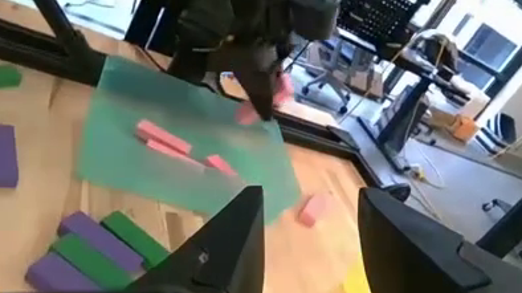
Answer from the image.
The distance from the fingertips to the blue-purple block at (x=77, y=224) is 0.334 metres.
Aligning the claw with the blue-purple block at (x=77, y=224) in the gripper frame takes 0.190 metres to the left and 0.154 metres down.
